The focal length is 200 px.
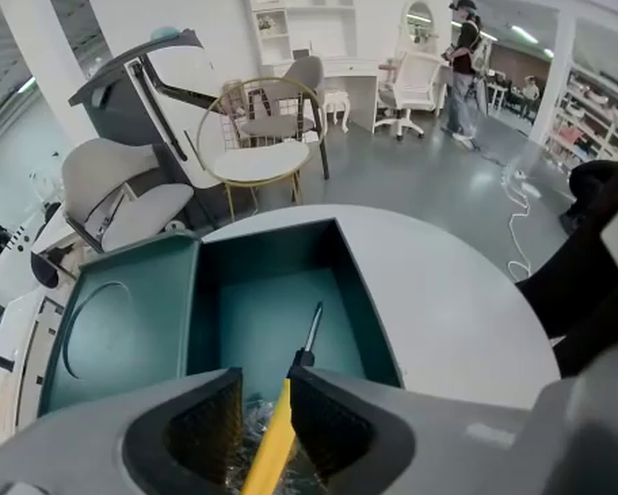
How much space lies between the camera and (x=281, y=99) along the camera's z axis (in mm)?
1277

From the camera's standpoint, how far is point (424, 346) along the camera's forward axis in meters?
0.156

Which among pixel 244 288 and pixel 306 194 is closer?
pixel 244 288

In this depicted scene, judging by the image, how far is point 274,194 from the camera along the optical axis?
1453 millimetres

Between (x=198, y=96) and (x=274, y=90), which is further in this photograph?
(x=274, y=90)

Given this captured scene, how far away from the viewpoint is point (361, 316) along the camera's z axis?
0.464 ft

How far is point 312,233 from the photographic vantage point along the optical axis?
17.5cm

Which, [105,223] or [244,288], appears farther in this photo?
[105,223]

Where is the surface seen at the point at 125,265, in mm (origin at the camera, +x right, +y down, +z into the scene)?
(-165, 13, 139)

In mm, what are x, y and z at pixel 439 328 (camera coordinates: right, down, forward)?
(119, 69, 164)

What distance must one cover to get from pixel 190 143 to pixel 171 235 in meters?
1.054

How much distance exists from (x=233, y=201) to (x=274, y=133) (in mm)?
501

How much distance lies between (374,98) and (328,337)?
92.21 inches

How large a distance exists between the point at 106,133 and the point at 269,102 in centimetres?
105.9

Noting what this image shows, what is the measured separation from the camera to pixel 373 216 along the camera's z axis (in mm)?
256

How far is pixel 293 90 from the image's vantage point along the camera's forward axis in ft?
3.843

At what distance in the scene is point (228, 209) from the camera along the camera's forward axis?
127.9 cm

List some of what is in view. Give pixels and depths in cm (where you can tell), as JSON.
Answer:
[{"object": "round white bench", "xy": [451, 289], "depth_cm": 18.7}, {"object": "open drawer", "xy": [245, 304], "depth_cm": 17.9}, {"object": "screwdriver", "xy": [271, 446]}]
